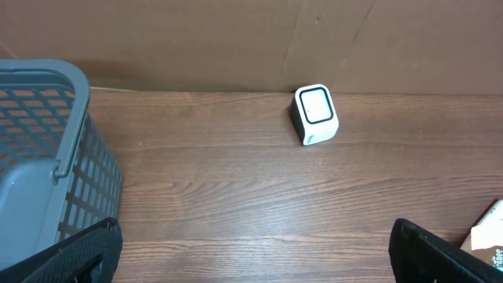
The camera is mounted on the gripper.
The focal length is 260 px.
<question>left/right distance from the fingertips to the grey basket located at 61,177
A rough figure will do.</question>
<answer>Left: 22 cm.</answer>
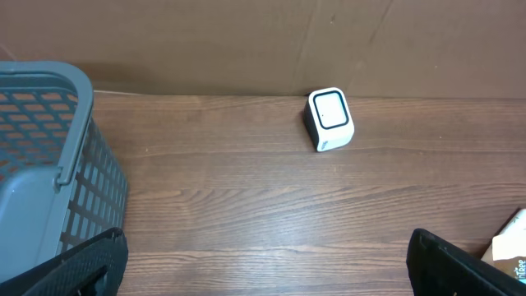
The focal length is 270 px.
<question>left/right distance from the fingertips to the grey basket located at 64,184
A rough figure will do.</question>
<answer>Left: 22 cm.</answer>
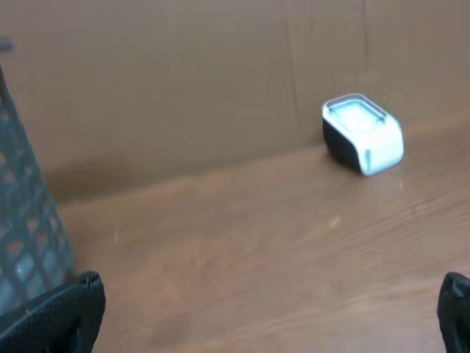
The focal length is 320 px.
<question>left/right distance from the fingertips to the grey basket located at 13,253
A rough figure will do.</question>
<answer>Left: 23 cm.</answer>
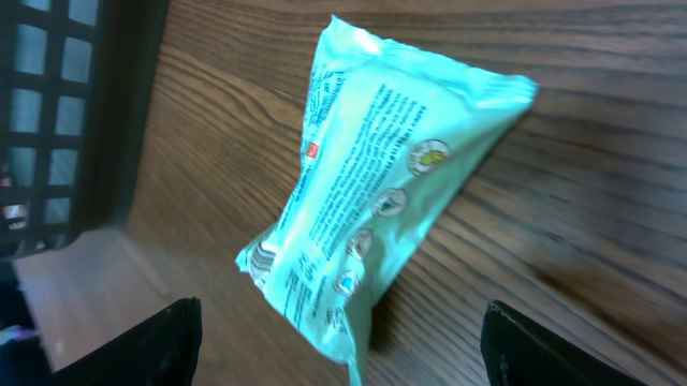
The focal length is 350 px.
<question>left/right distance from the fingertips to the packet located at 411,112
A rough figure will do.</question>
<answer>Right: 2 cm.</answer>
